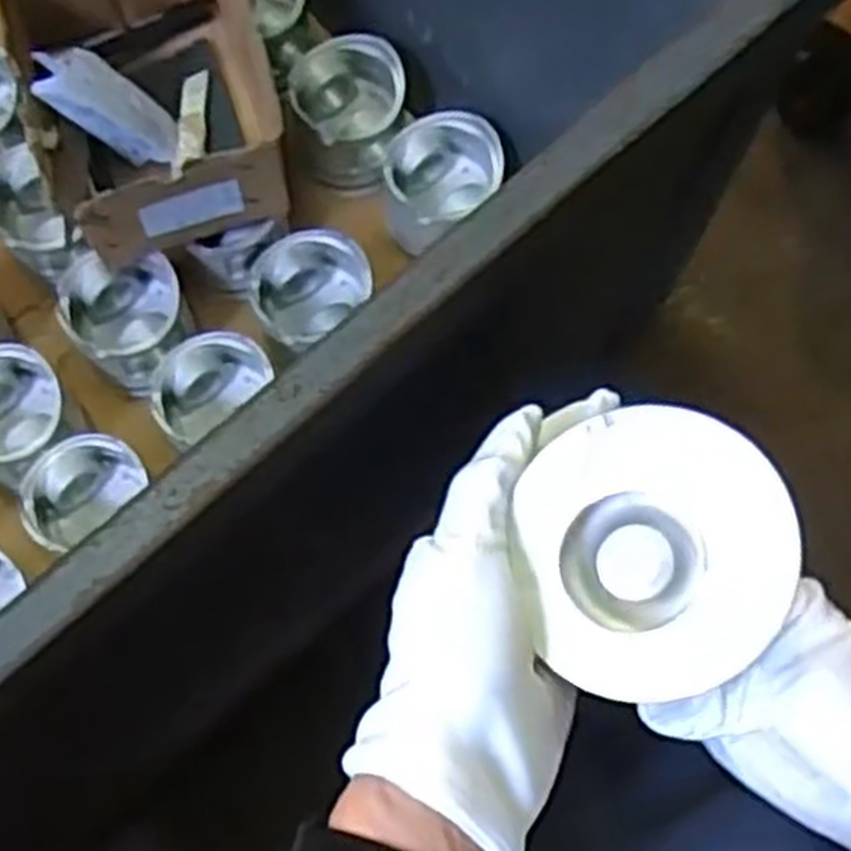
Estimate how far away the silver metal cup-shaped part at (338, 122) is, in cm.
87.7
